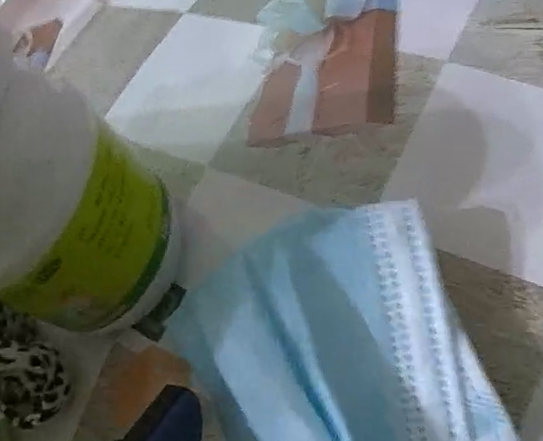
Q1. I need to know which is nearer the camera, the masks located at (331, 391) or pixel (166, 80).
A1. the masks located at (331, 391)

Q2. Would you say pixel (452, 94) sits under 2.6 inches away from the camera?
A2. nope

Q3. How far away does pixel (172, 74) sit from the point where this was shot? No need to be exact.
A3. 8 inches

Q4. Of pixel (282, 100) and pixel (125, 377), which sits deeper in the scene?
A4. pixel (282, 100)

Q5. Please give distance of the masks located at (331, 391) from pixel (282, 100). No need to be exact.
A5. 4 inches

Q6. What's the range from the camera to pixel (472, 27)? No need to be exact.
A6. 7 inches

Q7. How far off is pixel (493, 218) from whoever took this picture? No need to be exact.
A7. 5 inches

Q8. What's the spatial distance between pixel (172, 74) and pixel (452, 94)? No need to be exact.
A8. 5 inches

